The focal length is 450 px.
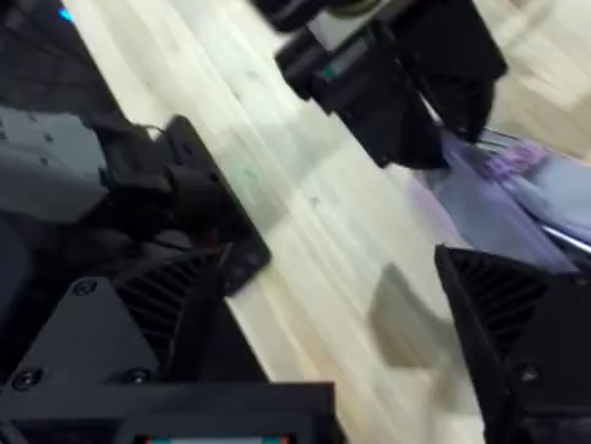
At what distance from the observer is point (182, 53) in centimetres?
52.0

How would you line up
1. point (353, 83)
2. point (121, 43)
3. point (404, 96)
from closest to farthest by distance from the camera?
point (353, 83), point (404, 96), point (121, 43)

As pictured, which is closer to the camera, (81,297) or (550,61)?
(81,297)

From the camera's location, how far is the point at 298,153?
42.7cm

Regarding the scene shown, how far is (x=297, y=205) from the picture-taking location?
0.423 meters

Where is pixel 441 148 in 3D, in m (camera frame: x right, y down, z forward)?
(0.089, -0.045, 0.267)

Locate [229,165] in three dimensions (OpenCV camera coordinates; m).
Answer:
(-0.067, -0.058, 0.470)

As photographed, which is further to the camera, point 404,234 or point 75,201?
point 404,234

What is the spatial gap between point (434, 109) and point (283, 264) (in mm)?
222

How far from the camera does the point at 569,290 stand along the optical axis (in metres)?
0.131

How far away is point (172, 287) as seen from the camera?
0.157m

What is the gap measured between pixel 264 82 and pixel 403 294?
250mm

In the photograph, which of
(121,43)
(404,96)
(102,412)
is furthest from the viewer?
(121,43)

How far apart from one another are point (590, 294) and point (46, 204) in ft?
0.987

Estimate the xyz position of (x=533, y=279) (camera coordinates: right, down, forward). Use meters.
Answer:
(0.077, 0.019, 0.141)

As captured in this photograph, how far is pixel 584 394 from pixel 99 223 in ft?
1.088

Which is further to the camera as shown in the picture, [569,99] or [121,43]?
[121,43]

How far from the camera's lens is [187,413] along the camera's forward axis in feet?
0.327

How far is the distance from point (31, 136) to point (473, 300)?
0.268 m

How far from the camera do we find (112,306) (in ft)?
0.456

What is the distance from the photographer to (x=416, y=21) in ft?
0.664

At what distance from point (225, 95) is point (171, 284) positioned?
360mm

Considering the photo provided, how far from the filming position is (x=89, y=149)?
32.1cm
